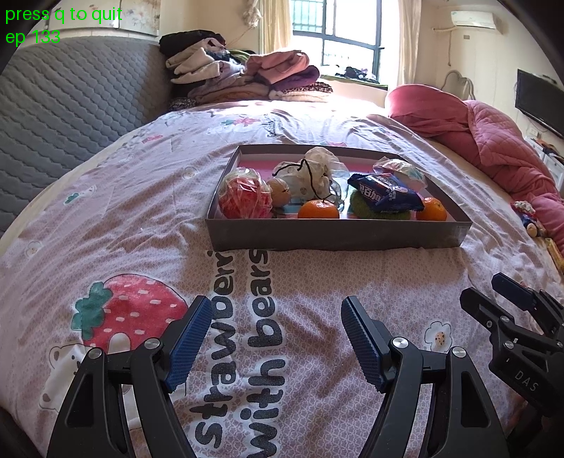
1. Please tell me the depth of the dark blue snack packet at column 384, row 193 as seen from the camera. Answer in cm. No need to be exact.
19
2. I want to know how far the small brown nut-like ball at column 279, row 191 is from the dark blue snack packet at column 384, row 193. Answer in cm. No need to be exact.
11
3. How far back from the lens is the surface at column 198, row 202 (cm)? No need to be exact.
26
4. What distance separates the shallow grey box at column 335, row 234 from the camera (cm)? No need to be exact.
19
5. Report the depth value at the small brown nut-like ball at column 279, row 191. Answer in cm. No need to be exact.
23
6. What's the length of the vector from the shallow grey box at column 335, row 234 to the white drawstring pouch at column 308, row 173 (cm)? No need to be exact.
9
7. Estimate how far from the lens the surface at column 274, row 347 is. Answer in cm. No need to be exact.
13
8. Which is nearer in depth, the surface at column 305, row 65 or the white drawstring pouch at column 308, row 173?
white drawstring pouch at column 308, row 173
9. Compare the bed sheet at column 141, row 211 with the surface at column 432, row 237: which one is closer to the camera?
surface at column 432, row 237
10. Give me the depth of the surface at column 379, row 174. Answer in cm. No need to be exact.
22
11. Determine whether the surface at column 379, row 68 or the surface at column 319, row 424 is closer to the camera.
surface at column 319, row 424
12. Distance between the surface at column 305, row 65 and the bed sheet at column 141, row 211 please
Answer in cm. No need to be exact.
122
